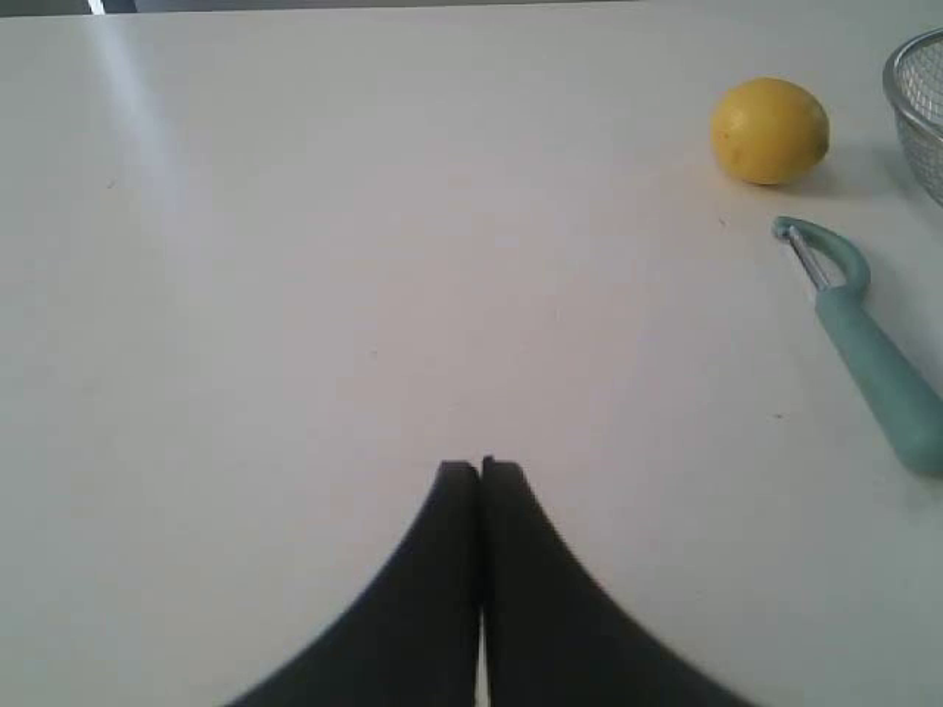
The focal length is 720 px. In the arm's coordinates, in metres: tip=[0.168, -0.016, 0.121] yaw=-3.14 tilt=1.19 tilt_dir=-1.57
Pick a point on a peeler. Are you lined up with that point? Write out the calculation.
Peeler: at (870, 345)
Where the gripper would land if it went straight down: below the image
Gap right in the image ~ 0.165 m
Gap up in the image ~ 0.152 m
Image right, in the arm's axes = (cos(yaw), sin(yaw)) = (cos(-3.14), sin(-3.14)) = (-1.000, -0.002)
Image up, in the arm's axes = (-sin(yaw), cos(yaw)) = (0.002, -1.000)
Move = gap right * image right + gap up * image up = 0.165 * (-1.000, -0.002) + 0.152 * (0.002, -1.000) = (-0.165, -0.152) m
Goal = tip + move = (0.168, -0.016) + (-0.165, -0.152) = (0.003, -0.168) m
Distance to move = sqrt((-0.165)**2 + (-0.152)**2) = 0.224 m
Lined up (within 0.02 m)? 0.224 >= 0.02, so no
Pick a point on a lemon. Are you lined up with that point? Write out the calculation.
Lemon: at (768, 130)
Where the gripper would land if it went straight down: below the image
Gap right in the image ~ 0.158 m
Gap up in the image ~ 0.292 m
Image right, in the arm's axes = (cos(yaw), sin(yaw)) = (cos(-3.14), sin(-3.14)) = (-1.000, -0.002)
Image up, in the arm's axes = (-sin(yaw), cos(yaw)) = (0.002, -1.000)
Move = gap right * image right + gap up * image up = 0.158 * (-1.000, -0.002) + 0.292 * (0.002, -1.000) = (-0.157, -0.292) m
Goal = tip + move = (0.168, -0.016) + (-0.157, -0.292) = (0.011, -0.308) m
Distance to move = sqrt((-0.157)**2 + (-0.292)**2) = 0.332 m
Lined up (within 0.02 m)? 0.332 >= 0.02, so no
